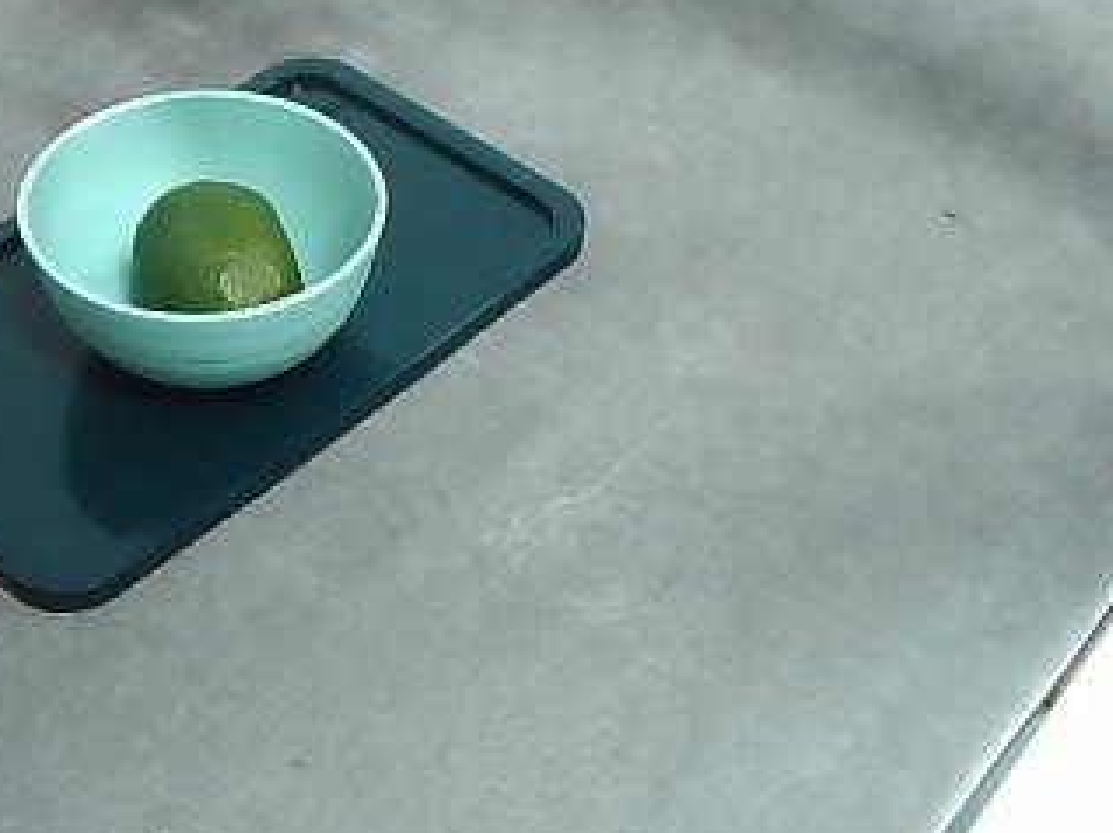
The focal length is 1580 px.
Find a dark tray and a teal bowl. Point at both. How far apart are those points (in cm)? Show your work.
Dark tray: at (71, 470), depth: about 51.8 cm
Teal bowl: at (96, 180), depth: about 54.7 cm
Gap in the image plane: about 10.2 cm
Depth gap = 54.7 - 51.8 = 2.9 cm
Total distance = sqrt(gap in the image plane^2 + depth gap^2) = sqrt(10.2^2 + 2.9^2) = 10.6 cm
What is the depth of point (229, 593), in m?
0.492
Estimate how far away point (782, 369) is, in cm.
55.4
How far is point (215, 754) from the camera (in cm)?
45.3
